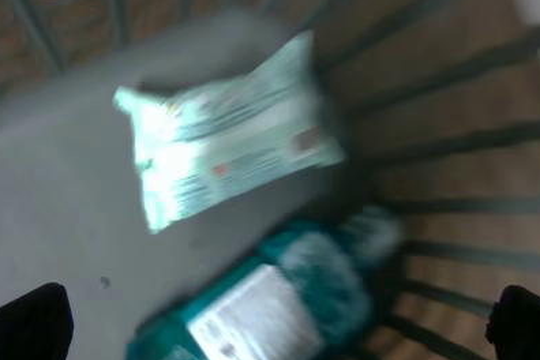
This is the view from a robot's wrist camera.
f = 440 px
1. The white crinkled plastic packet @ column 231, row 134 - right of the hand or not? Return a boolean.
False
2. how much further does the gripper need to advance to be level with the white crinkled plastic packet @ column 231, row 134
Approx. 17.0 centimeters.
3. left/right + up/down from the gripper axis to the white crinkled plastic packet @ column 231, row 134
Left: 2.8 centimeters / down: 3.4 centimeters.
